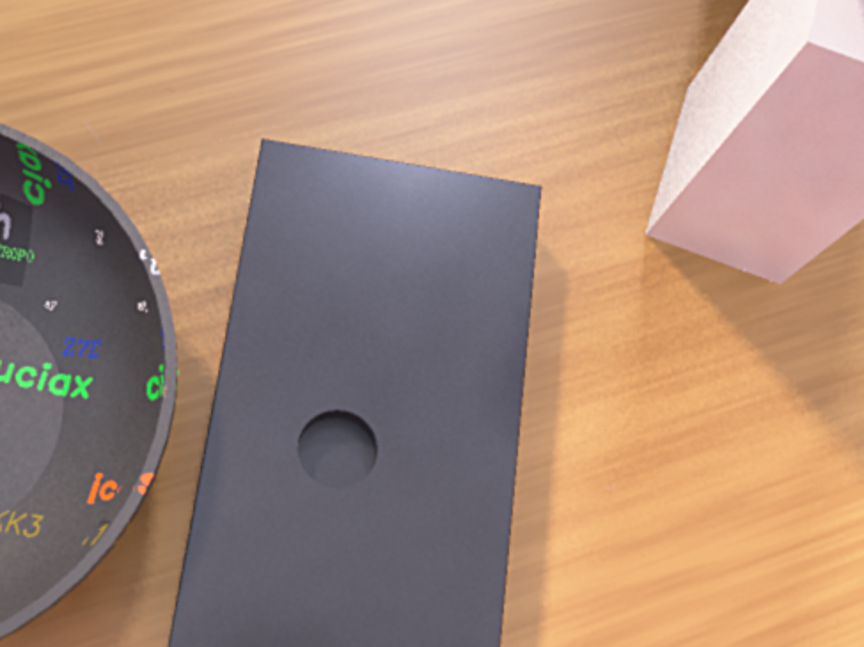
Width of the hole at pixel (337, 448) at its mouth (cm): 1.9
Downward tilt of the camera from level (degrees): 67
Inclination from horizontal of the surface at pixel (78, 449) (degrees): 27
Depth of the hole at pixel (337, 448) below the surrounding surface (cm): 0.7
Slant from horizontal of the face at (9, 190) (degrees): 52
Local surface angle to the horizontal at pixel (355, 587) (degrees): 0
